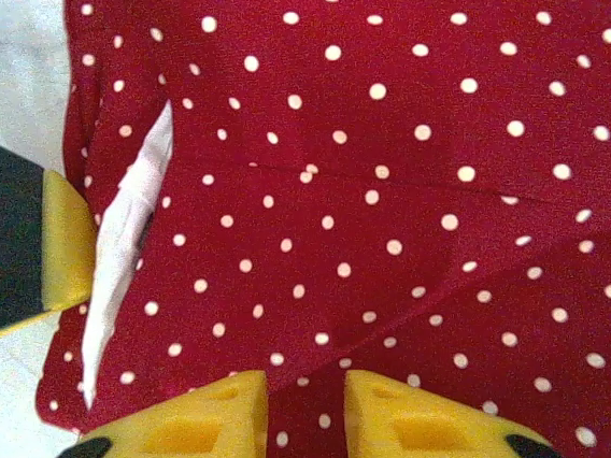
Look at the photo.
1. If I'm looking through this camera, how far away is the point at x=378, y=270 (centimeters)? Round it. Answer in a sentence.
The camera is separated from the point at x=378, y=270 by 12 centimetres.
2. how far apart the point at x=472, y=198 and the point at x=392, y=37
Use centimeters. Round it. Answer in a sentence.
Measured point to point, the point at x=472, y=198 and the point at x=392, y=37 are 5 centimetres apart.
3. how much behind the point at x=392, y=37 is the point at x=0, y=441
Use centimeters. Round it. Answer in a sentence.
The point at x=0, y=441 is more remote from the camera than the point at x=392, y=37 by 5 centimetres.
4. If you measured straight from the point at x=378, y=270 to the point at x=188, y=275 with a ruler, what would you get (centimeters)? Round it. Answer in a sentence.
As the crow flies, the point at x=378, y=270 to the point at x=188, y=275 is 6 centimetres.
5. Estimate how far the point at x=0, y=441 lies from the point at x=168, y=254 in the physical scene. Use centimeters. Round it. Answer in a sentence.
From the point at x=168, y=254 to the point at x=0, y=441 it is 12 centimetres.
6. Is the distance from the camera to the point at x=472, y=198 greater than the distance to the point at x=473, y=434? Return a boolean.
True
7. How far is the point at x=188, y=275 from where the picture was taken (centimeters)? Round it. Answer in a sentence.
The distance from the camera to the point at x=188, y=275 comes out to 13 centimetres.
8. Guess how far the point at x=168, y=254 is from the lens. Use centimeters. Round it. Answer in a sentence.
Measured from the camera, the point at x=168, y=254 is 13 centimetres away.
